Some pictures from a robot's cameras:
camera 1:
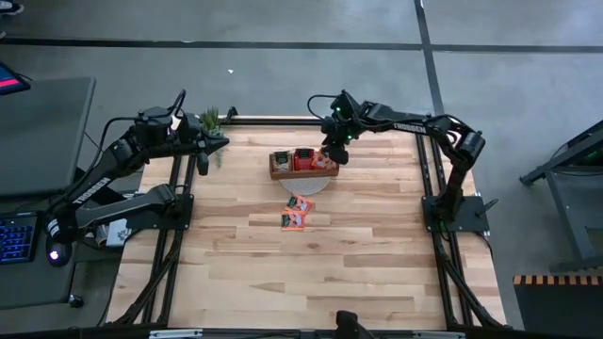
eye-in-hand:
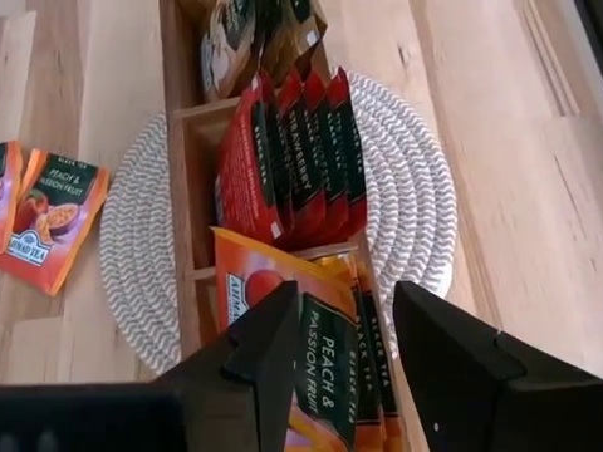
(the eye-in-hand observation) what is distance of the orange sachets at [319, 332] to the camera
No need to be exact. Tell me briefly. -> It's 13 centimetres away.
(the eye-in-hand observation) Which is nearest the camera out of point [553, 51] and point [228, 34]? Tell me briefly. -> It's point [228, 34].
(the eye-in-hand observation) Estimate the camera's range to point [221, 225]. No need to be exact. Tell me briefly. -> 19 centimetres.
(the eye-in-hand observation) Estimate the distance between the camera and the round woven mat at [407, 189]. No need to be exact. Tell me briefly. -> Close to 21 centimetres.
